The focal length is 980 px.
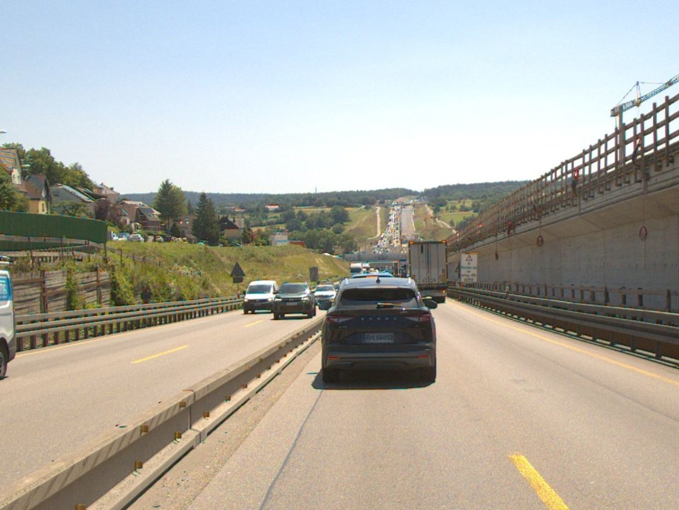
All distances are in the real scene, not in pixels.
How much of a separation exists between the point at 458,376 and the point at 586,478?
848 cm

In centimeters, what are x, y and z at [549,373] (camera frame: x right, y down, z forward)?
(349, 188, 1607)

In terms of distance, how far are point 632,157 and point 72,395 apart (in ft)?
66.0

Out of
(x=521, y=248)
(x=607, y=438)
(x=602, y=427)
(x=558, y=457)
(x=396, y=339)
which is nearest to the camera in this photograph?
(x=558, y=457)

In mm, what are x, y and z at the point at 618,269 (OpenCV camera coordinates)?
(10664, 521, 36915)

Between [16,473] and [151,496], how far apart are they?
1.72 m

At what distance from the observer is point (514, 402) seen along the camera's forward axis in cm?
1263

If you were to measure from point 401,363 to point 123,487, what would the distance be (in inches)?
310

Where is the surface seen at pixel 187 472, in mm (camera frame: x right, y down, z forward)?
(-1266, 1729, 8220)

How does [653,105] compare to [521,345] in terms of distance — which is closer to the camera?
[521,345]

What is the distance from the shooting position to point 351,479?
777 centimetres

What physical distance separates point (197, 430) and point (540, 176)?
3972cm

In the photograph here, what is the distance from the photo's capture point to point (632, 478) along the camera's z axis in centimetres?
758

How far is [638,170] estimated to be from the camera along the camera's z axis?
29.7 metres

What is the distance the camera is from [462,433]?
996 cm

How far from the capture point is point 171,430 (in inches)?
340

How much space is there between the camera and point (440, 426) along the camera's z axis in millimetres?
10725

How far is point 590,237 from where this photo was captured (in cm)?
4151

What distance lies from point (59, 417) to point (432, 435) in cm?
495

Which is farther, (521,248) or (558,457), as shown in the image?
(521,248)

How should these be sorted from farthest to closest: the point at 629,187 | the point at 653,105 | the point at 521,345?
the point at 629,187
the point at 653,105
the point at 521,345

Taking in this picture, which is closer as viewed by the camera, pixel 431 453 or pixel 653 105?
pixel 431 453

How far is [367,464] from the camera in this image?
8.45 metres
